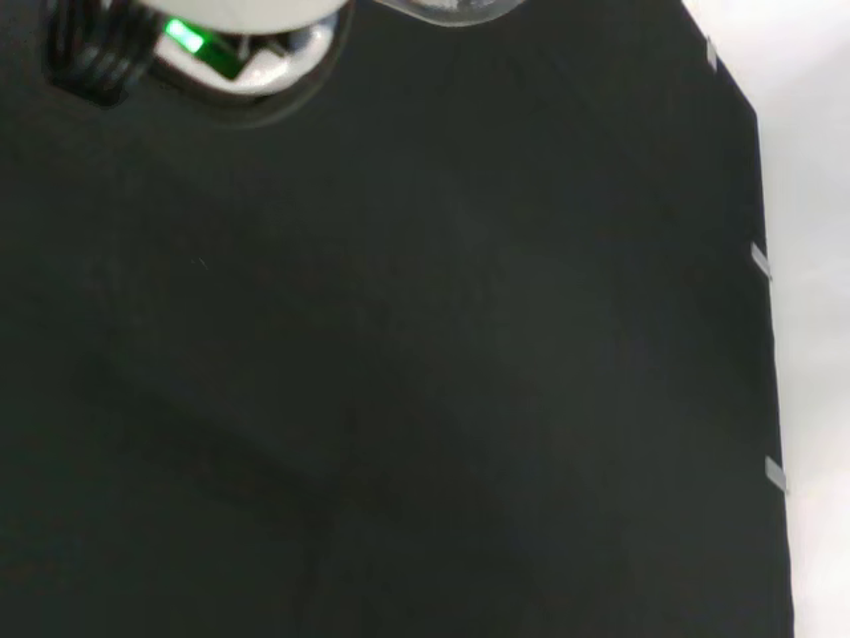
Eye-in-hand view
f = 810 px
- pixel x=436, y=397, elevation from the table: 0.0 in
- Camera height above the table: 11.2 in
